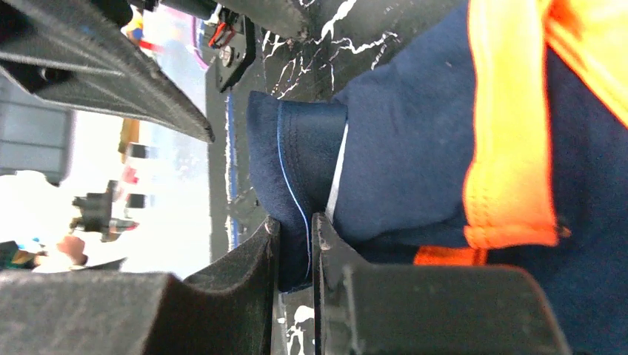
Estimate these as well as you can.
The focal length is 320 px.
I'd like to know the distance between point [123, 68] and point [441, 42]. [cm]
Looks like 10.6 cm.
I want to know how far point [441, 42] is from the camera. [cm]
Roughly 10.6 cm.
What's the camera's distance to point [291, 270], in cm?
Around 12.8 cm.
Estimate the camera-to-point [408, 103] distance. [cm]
The depth is 12.2 cm.
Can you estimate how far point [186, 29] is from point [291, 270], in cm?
roughly 45.8 cm
